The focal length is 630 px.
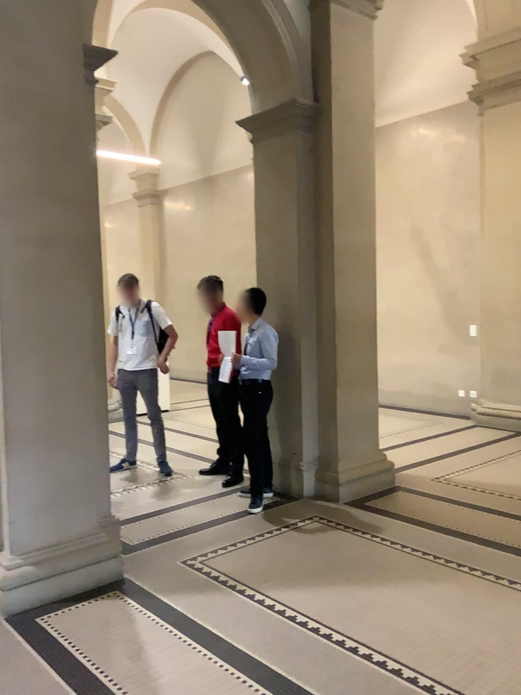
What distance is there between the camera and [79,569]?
3.55 meters

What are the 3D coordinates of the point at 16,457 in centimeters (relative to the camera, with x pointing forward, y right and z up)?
(343, -133, -60)

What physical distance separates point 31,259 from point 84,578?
180 cm

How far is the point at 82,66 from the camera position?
3.56m

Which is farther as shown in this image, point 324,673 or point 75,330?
point 75,330

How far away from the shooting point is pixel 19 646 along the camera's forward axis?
9.71ft

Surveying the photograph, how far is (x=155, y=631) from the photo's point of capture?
3056 mm

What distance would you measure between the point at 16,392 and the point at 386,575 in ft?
7.58

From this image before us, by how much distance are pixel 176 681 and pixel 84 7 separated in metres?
3.51

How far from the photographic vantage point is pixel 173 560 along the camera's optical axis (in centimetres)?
386

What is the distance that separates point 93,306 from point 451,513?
2.86m

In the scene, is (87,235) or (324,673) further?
(87,235)

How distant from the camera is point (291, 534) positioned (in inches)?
169

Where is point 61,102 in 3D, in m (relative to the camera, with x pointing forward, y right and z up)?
(3.47, -1.11, 1.37)

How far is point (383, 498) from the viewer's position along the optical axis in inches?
195

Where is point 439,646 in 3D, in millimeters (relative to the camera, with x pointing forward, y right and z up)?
(2874, 809, -1349)

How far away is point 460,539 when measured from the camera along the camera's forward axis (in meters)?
4.10

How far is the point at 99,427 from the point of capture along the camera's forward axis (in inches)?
147

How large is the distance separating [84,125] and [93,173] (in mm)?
266

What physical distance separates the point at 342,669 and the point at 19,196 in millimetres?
2818
